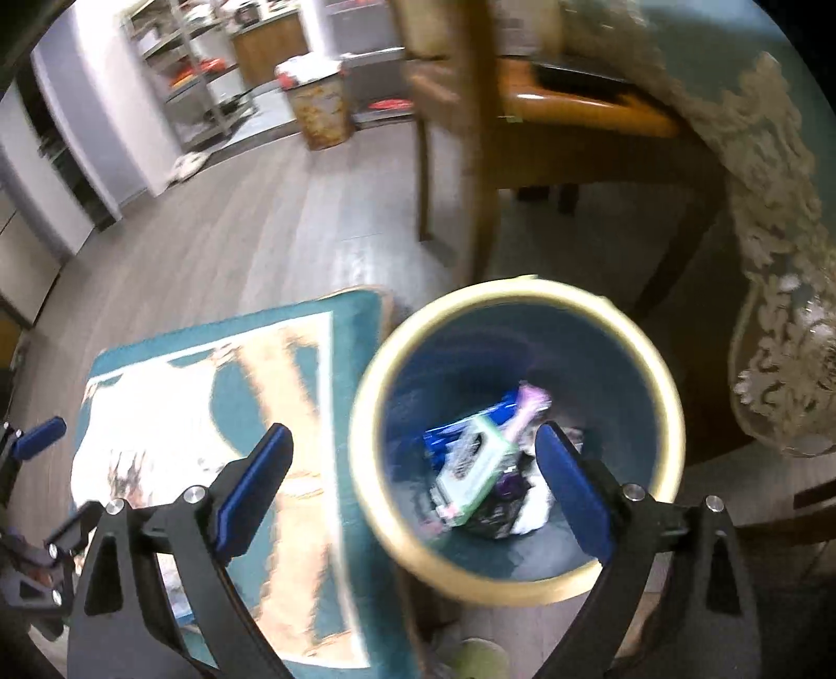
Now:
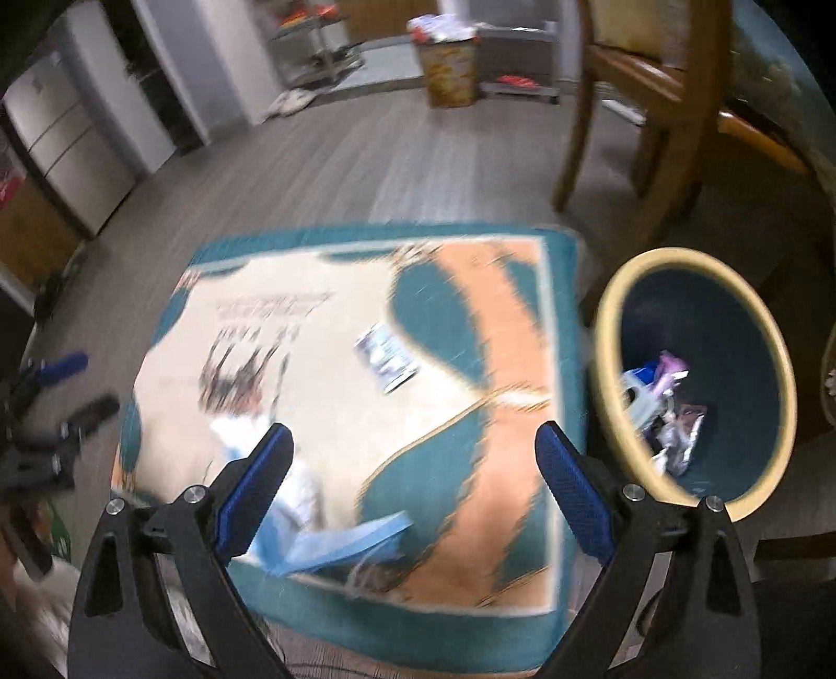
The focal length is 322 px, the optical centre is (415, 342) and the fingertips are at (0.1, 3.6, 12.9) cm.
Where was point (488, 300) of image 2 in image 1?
[276, 391]
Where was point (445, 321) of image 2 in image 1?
[245, 417]
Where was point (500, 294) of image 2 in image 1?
[286, 383]
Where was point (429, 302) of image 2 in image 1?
[235, 399]
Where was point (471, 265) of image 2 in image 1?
[266, 356]
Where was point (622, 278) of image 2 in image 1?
[391, 346]
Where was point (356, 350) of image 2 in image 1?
[191, 449]
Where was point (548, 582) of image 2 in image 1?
[354, 643]
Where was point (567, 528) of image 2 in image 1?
[359, 600]
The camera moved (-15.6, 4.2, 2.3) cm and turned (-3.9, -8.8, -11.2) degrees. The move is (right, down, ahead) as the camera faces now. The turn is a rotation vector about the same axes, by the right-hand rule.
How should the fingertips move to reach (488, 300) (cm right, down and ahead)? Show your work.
Same point in image 1: (276, 391)
Lens distortion: too large to triangulate
Depth ≈ 27.7 cm
Right of the camera = (x - centre x) × depth / focal length = (488 - 415) × 27.7 / 322 = 6.3 cm
Down from the camera = (y - centre y) × depth / focal length = (300 - 342) × 27.7 / 322 = -3.6 cm
Offset = (right, down, depth) - fingertips = (6.3, -3.6, 27.7) - (0.1, 3.6, 12.9) = (6.2, -7.2, 14.8) cm
Is that point where the fingertips would close? no
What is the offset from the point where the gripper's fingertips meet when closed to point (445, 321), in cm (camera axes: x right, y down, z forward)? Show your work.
Same point in image 1: (245, 417)
Lens distortion: too large to triangulate
Depth ≈ 27.6 cm
Right of the camera = (x - centre x) × depth / focal length = (445 - 415) × 27.6 / 322 = 2.6 cm
Down from the camera = (y - centre y) × depth / focal length = (321 - 342) × 27.6 / 322 = -1.8 cm
Offset = (right, down, depth) - fingertips = (2.6, -1.8, 27.6) - (0.1, 3.6, 12.9) = (2.5, -5.4, 14.7) cm
Is that point where the fingertips would close? no
